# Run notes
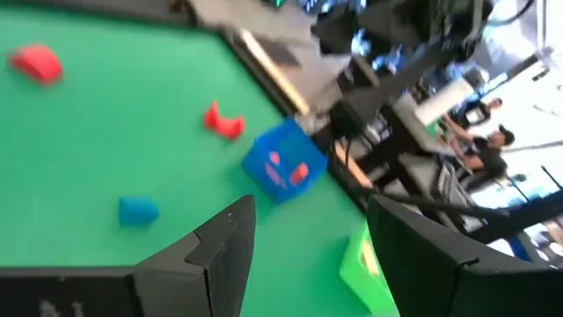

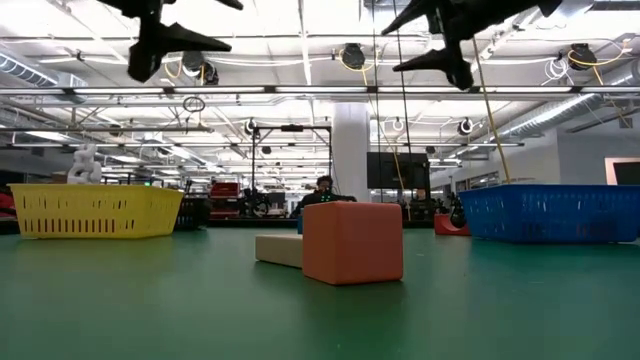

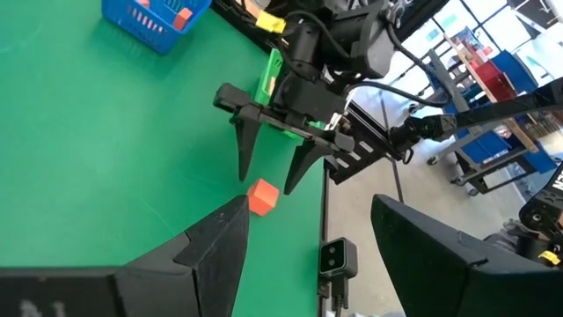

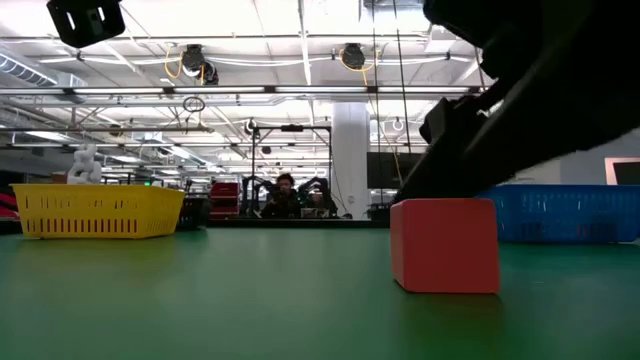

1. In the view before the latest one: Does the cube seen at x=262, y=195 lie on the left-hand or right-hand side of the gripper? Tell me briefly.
left
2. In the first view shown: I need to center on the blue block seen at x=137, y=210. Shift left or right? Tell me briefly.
Should be left.
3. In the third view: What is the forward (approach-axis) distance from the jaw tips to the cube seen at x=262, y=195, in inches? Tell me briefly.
8.7 in in the pointing direction.
